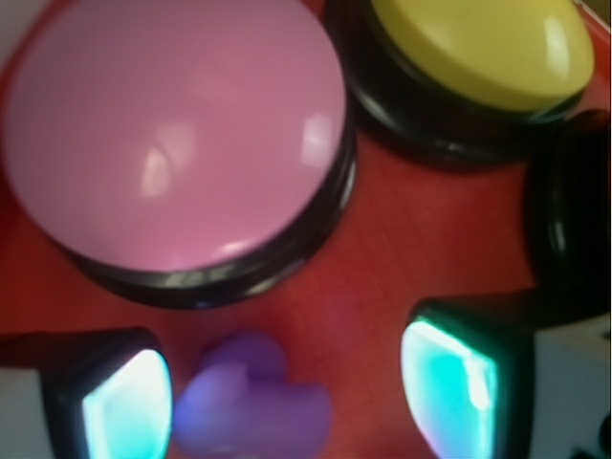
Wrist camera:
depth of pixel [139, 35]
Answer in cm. Depth: 6.2 cm.
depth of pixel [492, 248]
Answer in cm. Depth: 9.8 cm.
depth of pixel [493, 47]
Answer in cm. Depth: 6.9 cm.
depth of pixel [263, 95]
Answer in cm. Depth: 6.2 cm.
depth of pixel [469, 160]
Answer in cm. Depth: 9.1 cm.
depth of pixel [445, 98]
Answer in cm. Depth: 7.6 cm.
